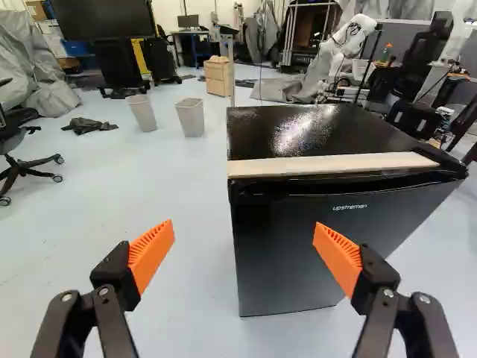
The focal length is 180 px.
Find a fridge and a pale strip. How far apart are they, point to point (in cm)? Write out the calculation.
Fridge: at (298, 246), depth ≈ 44.1 cm
Pale strip: at (335, 163), depth ≈ 35.5 cm
Offset across the image ≈ 20.1 cm
Depth offset = 44.1 - 35.5 = 8.6 cm
Total distance = sqrt(offset across the image^2 + depth offset^2) = sqrt(20.1^2 + 8.6^2) = 21.9 cm
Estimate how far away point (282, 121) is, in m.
0.52
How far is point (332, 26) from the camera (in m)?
3.84
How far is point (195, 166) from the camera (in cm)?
171.8
